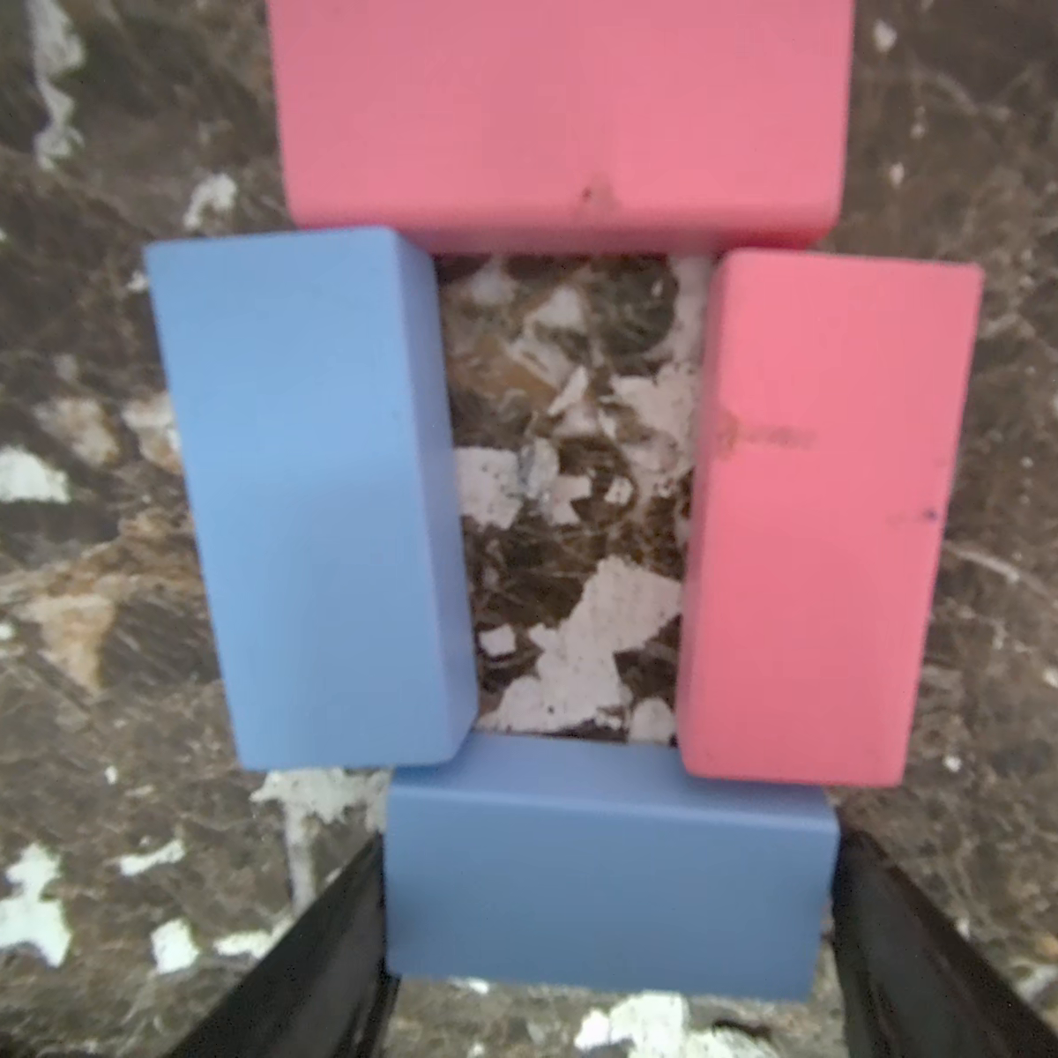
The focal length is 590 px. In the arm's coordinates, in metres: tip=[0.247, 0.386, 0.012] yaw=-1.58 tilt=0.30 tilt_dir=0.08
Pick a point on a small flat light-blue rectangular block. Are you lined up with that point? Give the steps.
Small flat light-blue rectangular block: pixel (605, 907)
Where the gripper would land: (620, 868)
Offset right in the picture ≈ -0.001 m
Offset up in the picture ≈ 0.006 m, ignoring height (the point only appears below the landing spot because of the viewpoint)
Picture right, in the arm's axes = (cos(yaw), sin(yaw)) = (cos(-1.58), sin(-1.58)) = (-0.009, -1.000)
Picture up, in the arm's axes = (-sin(yaw), cos(yaw)) = (1.000, -0.009)
Move = offset right × picture right + offset up × picture up = -0.001 × (-0.009, -1.000) + 0.006 × (1.000, -0.009) = (0.006, 0.001) m
New position = tip + move = (0.247, 0.386) + (0.006, 0.001) = (0.253, 0.387) m
Length of the move = √(0.006² + 0.001²) = 0.006 m
Lined up (within 0.02 m)? 0.006 < 0.02, so yes
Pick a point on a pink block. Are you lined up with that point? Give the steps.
Pink block: pixel (826, 523)
Where the gripper would land: (620, 868)
Offset right in the picture ≈ 0.024 m
Offset up in the picture ≈ 0.055 m
Picture right, in the arm's axes = (cos(yaw), sin(yaw)) = (cos(-1.58), sin(-1.58)) = (-0.009, -1.000)
Picture up, in the arm's axes = (-sin(yaw), cos(yaw)) = (1.000, -0.009)
Move = offset right × picture right + offset up × picture up = 0.024 × (-0.009, -1.000) + 0.055 × (1.000, -0.009) = (0.055, -0.024) m
New position = tip + move = (0.247, 0.386) + (0.055, -0.024) = (0.302, 0.362) m
Length of the move = √(0.055² + (-0.024)²) = 0.060 m
Lined up (within 0.02 m)? 0.060 ≥ 0.02, so no
